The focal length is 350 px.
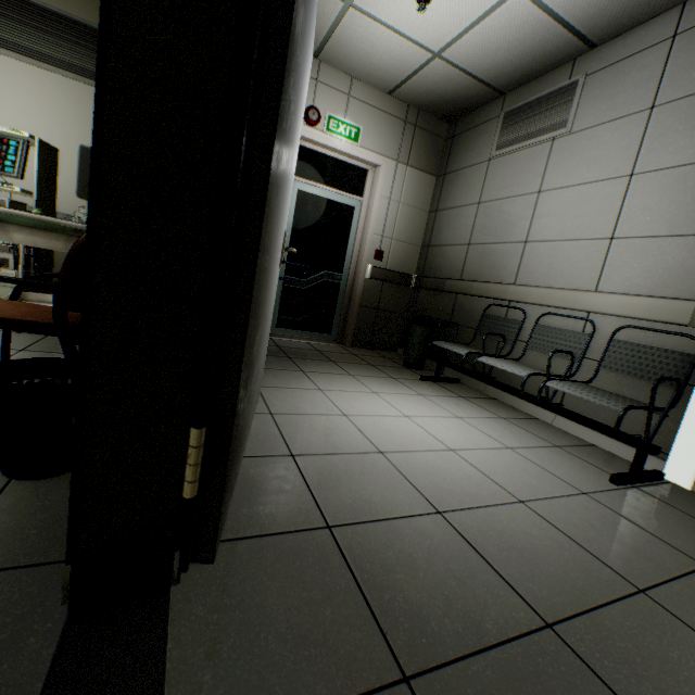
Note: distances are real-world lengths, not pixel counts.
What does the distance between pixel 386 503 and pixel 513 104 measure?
4.45 meters

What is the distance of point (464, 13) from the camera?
117 inches

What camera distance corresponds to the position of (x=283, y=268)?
456 centimetres

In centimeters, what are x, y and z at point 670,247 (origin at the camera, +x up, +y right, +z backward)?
(71, 228, -246)

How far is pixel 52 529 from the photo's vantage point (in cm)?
100

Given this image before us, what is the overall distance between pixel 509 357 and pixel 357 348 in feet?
7.04

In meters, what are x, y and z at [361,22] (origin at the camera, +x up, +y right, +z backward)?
(3.09, 0.13, -3.30)

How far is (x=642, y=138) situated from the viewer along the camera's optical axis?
2684 millimetres

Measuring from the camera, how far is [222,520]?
992mm

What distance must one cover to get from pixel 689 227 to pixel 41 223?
412 centimetres

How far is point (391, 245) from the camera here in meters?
4.95

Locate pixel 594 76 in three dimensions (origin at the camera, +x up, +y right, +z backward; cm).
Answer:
(239, 218, -307)

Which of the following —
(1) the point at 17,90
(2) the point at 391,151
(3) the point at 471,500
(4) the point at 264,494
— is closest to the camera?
(4) the point at 264,494

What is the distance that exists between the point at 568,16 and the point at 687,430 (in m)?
3.29

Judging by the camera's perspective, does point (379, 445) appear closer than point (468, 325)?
Yes

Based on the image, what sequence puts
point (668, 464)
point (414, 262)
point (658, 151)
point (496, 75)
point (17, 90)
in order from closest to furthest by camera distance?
1. point (668, 464)
2. point (658, 151)
3. point (17, 90)
4. point (496, 75)
5. point (414, 262)

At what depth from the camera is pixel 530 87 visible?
3.67 m

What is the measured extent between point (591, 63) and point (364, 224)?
272cm

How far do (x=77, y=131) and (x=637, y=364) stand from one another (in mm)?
5235

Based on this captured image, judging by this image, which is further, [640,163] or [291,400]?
[640,163]

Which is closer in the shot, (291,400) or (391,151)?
(291,400)

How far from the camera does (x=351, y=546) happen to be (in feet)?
3.81

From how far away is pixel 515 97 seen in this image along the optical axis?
12.6ft
